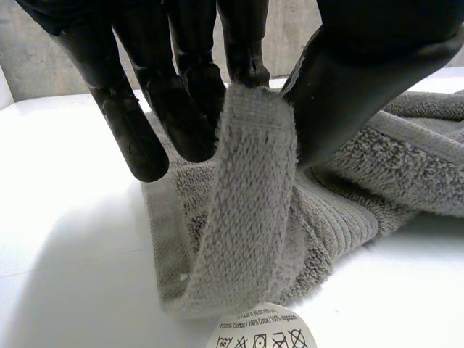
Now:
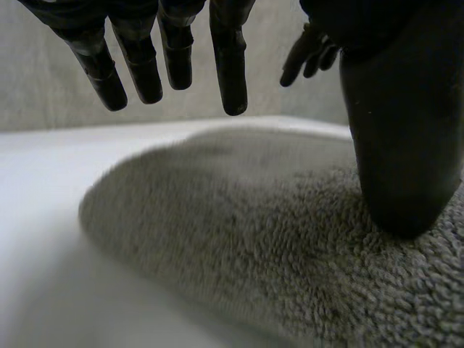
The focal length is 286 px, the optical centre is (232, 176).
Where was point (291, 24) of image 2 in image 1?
out of view
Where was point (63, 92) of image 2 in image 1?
[288, 46]
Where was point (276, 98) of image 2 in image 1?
out of view
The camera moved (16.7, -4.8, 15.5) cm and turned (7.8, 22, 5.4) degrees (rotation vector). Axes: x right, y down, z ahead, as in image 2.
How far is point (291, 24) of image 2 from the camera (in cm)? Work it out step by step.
In image 1: out of view, so can't triangulate
Depth ~ 85.5 cm
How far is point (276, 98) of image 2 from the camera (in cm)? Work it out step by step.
In image 1: out of view, so can't triangulate
Depth ~ 90.7 cm
